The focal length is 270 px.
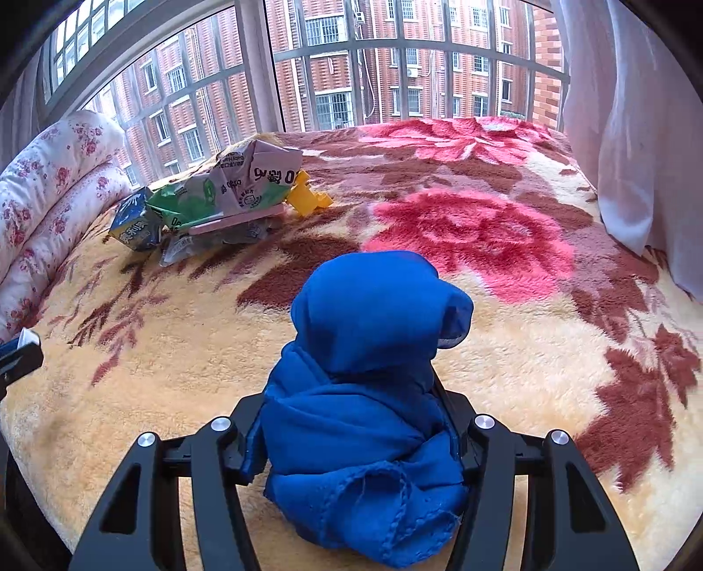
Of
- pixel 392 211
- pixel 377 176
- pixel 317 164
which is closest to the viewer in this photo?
pixel 392 211

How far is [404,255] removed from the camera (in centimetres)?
8.8

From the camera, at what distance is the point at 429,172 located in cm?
31.3

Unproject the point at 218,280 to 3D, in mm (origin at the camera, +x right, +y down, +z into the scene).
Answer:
(-118, -21, 213)

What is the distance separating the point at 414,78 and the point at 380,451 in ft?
2.257

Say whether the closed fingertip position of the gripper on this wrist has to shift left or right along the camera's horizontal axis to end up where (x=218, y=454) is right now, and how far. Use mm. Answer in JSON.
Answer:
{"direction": "left", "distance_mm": 39}

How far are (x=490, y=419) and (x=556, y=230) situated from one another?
0.812ft

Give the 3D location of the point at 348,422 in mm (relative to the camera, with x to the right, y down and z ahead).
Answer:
(-1, 31, 66)

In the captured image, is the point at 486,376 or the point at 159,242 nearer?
the point at 486,376

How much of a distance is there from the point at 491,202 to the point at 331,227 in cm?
17.4

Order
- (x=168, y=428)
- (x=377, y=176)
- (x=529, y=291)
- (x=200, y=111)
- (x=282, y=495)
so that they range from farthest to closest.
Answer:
1. (x=200, y=111)
2. (x=377, y=176)
3. (x=529, y=291)
4. (x=168, y=428)
5. (x=282, y=495)

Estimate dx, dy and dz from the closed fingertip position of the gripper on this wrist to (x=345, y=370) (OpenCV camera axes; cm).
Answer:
(-0.4, -1.9, -5.6)

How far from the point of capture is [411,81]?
1.479 ft

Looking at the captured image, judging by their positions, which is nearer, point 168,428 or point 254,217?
point 168,428

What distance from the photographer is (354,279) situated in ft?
0.262

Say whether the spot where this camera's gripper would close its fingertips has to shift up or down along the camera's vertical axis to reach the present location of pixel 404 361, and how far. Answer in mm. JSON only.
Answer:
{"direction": "up", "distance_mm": 21}

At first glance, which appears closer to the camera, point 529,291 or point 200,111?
point 529,291

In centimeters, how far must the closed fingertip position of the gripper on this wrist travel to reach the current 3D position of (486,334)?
8.7

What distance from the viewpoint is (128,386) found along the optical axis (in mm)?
130

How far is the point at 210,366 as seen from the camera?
0.507 ft

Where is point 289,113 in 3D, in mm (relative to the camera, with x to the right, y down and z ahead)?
(-141, -417, 469)

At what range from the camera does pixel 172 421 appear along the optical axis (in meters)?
0.113

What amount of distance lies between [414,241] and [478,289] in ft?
0.225

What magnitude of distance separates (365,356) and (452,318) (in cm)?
2.9

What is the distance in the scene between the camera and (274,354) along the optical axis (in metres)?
0.160

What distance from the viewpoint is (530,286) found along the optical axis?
176mm

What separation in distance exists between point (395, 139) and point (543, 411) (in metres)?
0.456
